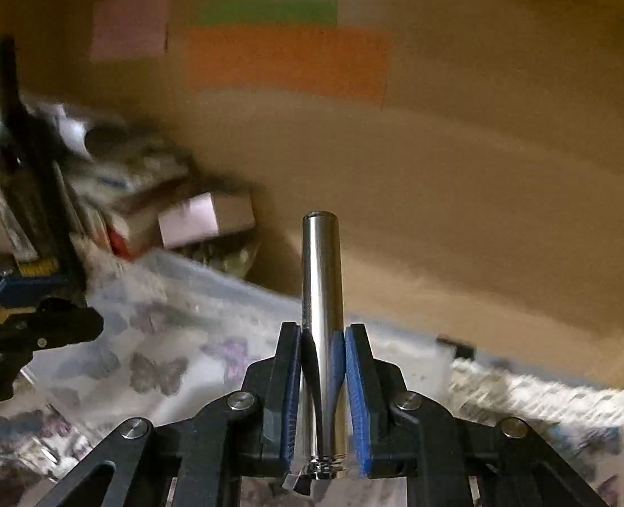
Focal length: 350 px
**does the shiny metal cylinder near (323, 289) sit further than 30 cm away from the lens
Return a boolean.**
False

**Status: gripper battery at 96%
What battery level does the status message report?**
96%

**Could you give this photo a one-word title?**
Grip

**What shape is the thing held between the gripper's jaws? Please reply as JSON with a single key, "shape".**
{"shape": "cylinder"}

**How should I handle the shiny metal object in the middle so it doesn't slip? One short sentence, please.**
Hold it firmly around its sides, since the smooth metal could slip.

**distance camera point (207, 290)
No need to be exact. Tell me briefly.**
Point (207, 290) sits about 30 cm away.

